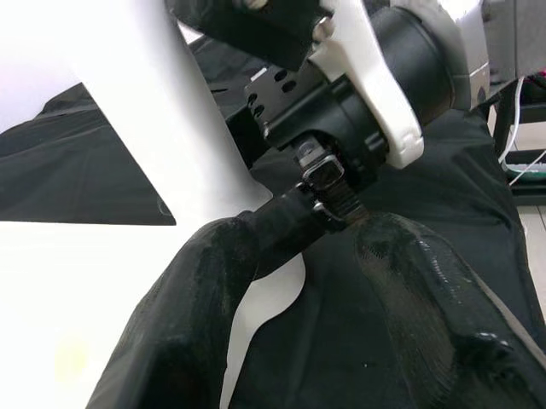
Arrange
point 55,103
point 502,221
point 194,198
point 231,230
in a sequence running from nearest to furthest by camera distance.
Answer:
point 231,230 → point 194,198 → point 502,221 → point 55,103

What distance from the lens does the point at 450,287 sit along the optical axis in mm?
61

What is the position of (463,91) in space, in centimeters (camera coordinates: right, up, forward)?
(6.5, 4.0, 12.0)

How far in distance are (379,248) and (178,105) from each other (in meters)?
0.085

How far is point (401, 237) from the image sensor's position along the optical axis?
0.254ft

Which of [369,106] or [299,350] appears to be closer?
[369,106]

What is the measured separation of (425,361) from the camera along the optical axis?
0.064 m

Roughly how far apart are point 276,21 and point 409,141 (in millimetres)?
57

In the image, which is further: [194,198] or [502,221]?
[502,221]

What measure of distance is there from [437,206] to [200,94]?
0.515ft

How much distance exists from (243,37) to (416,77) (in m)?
0.062

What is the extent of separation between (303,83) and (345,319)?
12.1cm

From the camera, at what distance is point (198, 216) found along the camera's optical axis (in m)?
0.144

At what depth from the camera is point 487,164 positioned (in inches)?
8.60

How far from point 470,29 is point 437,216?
12.5 cm

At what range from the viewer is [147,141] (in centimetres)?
12.7

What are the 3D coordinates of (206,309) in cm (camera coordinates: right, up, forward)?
(-1.3, -1.9, 6.3)

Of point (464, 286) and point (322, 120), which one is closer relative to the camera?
point (464, 286)

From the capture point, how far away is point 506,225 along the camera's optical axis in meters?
0.194

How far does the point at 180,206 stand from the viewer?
0.144 meters

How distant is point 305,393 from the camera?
160 mm

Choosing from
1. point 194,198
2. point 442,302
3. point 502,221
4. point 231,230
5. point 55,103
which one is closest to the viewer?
point 442,302

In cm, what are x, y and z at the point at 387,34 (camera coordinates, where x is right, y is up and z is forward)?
(3.7, 5.7, 11.4)
